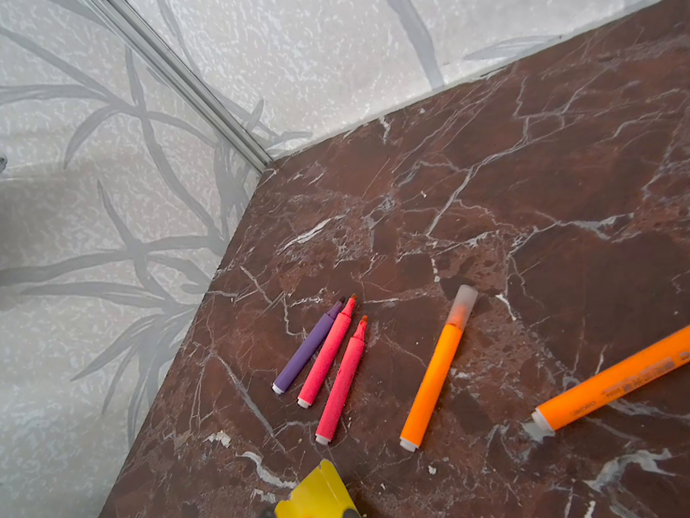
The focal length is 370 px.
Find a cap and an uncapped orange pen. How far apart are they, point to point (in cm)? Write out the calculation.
Cap: at (462, 305), depth ~ 30.7 cm
Uncapped orange pen: at (642, 374), depth ~ 21.2 cm
Difference across the image ~ 7.3 cm
Depth difference = 30.7 - 21.2 = 9.5 cm
Distance = sqrt(difference across the image**2 + depth difference**2) = sqrt(7.3**2 + 9.5**2) = 12.0 cm
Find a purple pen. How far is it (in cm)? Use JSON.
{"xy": [307, 349], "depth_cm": 40.8}
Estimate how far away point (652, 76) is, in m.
0.298
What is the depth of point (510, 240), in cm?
31.7
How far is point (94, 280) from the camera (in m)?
0.612
